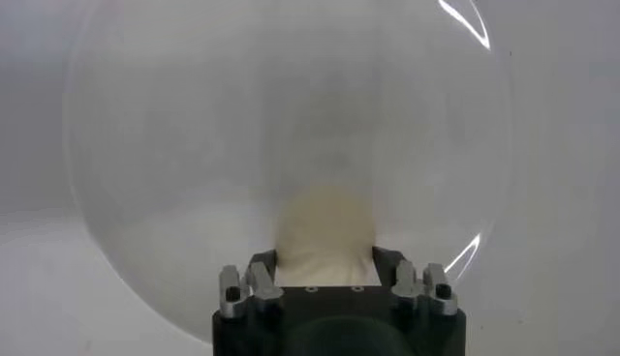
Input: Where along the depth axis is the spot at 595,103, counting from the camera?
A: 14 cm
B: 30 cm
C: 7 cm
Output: B
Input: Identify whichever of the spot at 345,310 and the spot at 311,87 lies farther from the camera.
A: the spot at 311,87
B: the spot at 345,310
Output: A
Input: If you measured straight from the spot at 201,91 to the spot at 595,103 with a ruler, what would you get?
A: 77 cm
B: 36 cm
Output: B
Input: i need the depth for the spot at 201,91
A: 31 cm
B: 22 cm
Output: B
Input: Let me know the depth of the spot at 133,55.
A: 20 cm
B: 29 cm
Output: A
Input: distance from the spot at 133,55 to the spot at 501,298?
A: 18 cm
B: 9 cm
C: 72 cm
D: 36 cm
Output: D
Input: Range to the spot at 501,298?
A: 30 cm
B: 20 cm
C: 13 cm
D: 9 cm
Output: A
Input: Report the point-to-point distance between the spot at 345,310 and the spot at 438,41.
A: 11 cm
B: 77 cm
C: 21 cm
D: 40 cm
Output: C
